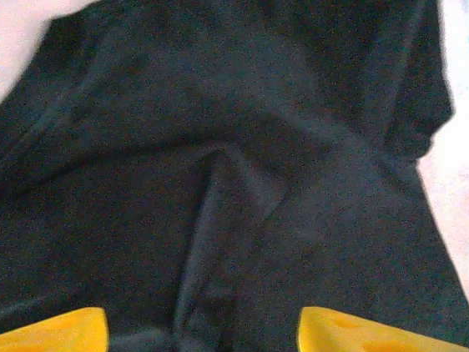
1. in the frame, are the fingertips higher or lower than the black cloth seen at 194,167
lower
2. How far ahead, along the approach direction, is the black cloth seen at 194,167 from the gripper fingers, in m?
0.146
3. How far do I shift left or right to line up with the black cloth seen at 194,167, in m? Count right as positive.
-0.004
